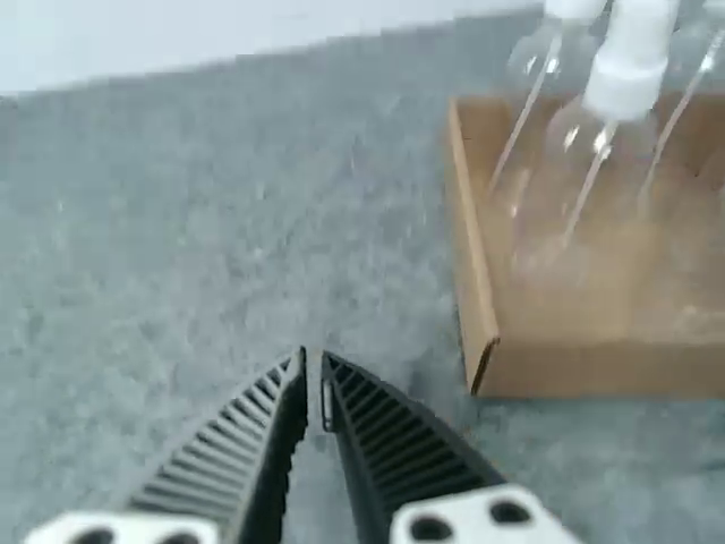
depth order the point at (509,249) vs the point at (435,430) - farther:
point at (509,249)
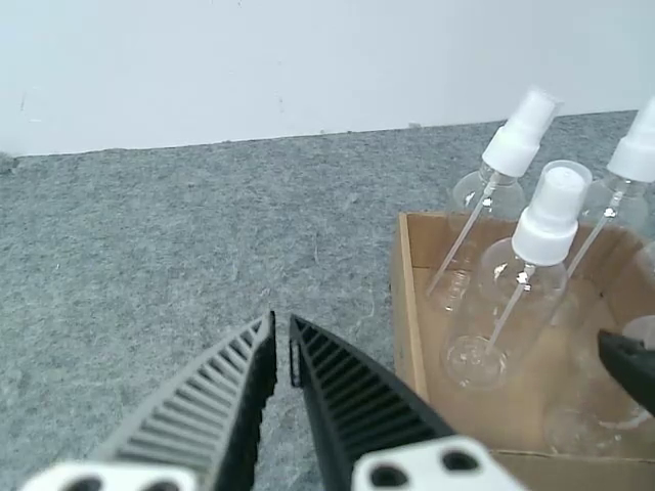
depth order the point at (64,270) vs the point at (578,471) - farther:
point at (64,270)
